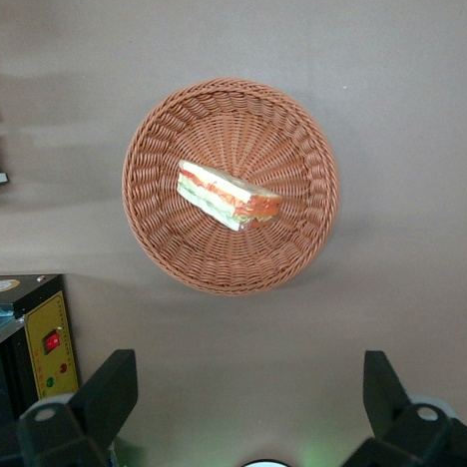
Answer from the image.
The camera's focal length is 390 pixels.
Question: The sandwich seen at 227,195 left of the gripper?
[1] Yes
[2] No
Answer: 1

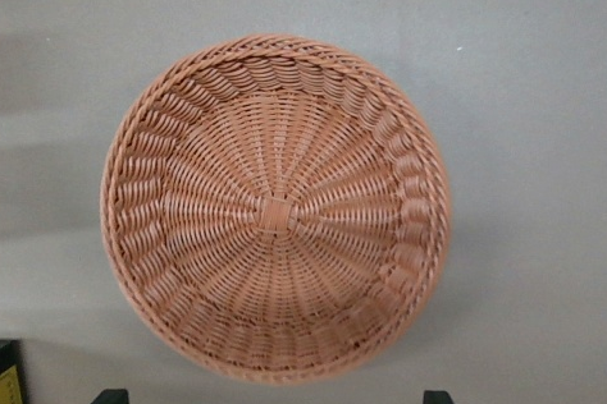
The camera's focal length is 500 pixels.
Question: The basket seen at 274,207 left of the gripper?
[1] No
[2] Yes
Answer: 2

